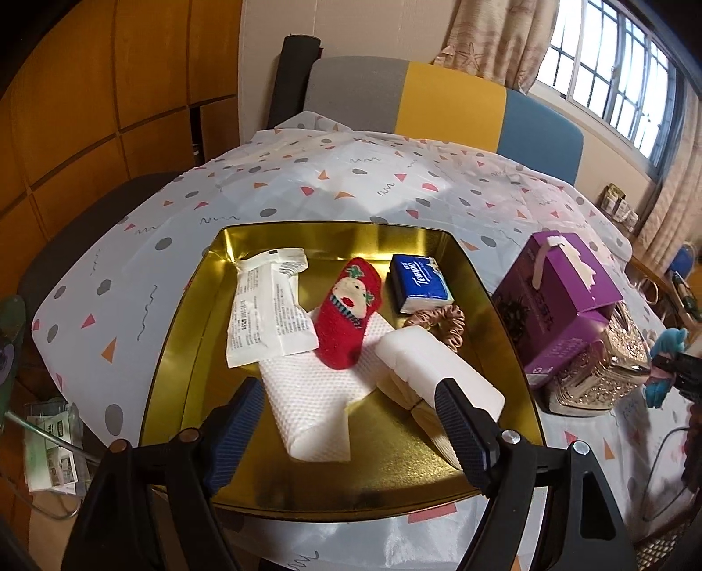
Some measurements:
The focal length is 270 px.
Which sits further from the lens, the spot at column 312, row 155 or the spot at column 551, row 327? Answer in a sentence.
Seen from the camera, of the spot at column 551, row 327 and the spot at column 312, row 155 the further one is the spot at column 312, row 155.
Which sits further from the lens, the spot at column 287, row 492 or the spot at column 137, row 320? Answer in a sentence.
Seen from the camera, of the spot at column 137, row 320 and the spot at column 287, row 492 the further one is the spot at column 137, row 320.
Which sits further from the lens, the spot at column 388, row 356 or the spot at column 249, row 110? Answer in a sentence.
Seen from the camera, of the spot at column 249, row 110 and the spot at column 388, row 356 the further one is the spot at column 249, row 110.
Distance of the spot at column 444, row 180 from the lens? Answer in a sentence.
The spot at column 444, row 180 is at a depth of 22 inches.
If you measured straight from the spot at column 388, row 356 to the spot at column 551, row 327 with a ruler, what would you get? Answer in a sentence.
In the real scene, the spot at column 388, row 356 and the spot at column 551, row 327 are separated by 5 inches, point to point.
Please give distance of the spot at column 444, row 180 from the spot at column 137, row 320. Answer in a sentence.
The vector from the spot at column 444, row 180 to the spot at column 137, row 320 has a length of 26 inches.
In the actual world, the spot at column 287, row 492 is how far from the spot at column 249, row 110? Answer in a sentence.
The straight-line distance between the spot at column 287, row 492 and the spot at column 249, row 110 is 63 inches.
